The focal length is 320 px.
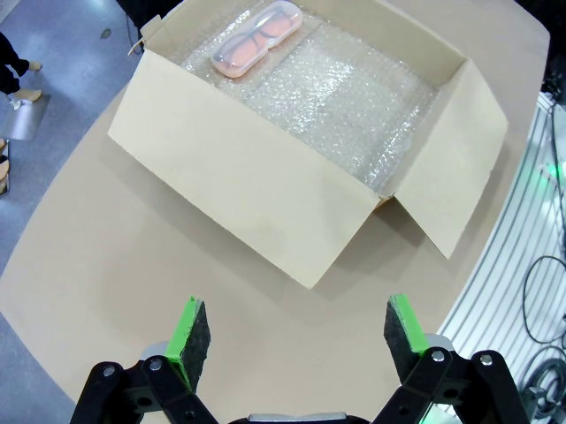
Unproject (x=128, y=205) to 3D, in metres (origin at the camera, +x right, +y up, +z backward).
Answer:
(-0.216, 0.016, -0.415)

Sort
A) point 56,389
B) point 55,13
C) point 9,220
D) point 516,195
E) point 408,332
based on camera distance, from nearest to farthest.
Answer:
point 408,332 → point 516,195 → point 56,389 → point 9,220 → point 55,13

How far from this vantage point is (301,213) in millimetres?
337

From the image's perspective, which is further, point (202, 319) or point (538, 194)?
point (538, 194)

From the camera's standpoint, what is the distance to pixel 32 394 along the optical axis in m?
1.151

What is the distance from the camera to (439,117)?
0.327 meters

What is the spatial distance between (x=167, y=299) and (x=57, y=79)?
1821mm

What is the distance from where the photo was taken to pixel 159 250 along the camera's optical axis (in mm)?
405

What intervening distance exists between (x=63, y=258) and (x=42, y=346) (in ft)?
0.502

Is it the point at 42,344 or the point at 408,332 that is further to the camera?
the point at 42,344

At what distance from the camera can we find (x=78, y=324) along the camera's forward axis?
15.10 inches

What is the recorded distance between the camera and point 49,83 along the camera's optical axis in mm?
1430

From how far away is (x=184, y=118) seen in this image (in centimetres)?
35.0

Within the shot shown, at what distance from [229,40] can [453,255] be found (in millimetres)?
452

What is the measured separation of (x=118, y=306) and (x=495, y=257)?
26.74 inches

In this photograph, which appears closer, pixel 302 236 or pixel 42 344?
pixel 302 236

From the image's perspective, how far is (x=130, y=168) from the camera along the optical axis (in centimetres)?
42.4

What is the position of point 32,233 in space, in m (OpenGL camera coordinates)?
(-0.405, -0.027, -0.406)

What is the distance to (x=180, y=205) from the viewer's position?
16.35 inches

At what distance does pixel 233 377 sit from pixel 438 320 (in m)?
0.287

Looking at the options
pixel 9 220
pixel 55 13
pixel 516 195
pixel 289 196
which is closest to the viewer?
pixel 289 196

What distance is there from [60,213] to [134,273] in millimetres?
165

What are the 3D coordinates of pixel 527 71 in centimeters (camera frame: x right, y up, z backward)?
(50.0, 29.8, -46.7)
